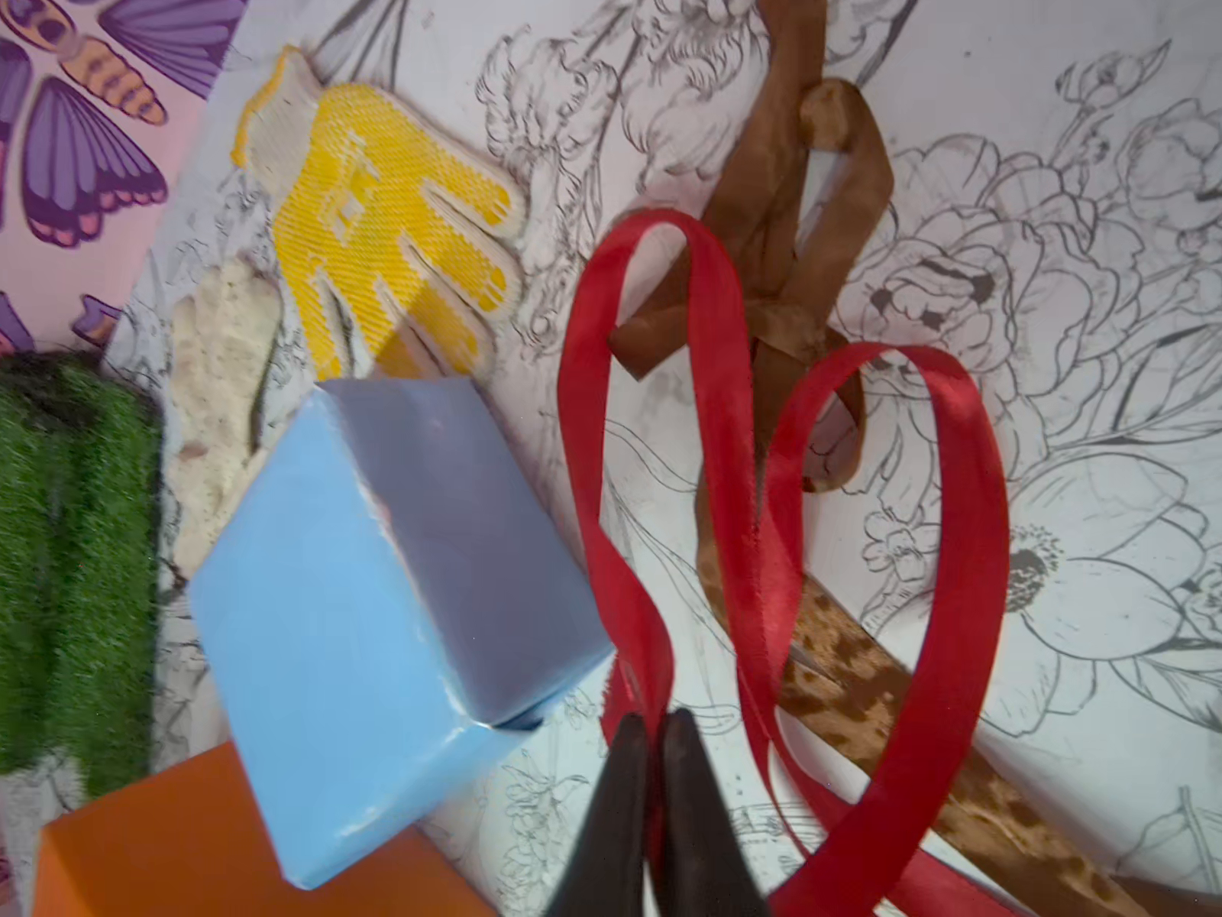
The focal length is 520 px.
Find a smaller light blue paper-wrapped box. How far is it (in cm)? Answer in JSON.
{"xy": [389, 594], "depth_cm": 16.6}
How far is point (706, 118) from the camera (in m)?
0.201
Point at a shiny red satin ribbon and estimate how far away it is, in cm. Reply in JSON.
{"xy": [868, 864], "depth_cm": 15.8}
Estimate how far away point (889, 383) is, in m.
0.174
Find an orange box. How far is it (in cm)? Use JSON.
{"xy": [166, 848], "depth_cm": 23.1}
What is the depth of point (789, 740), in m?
0.191
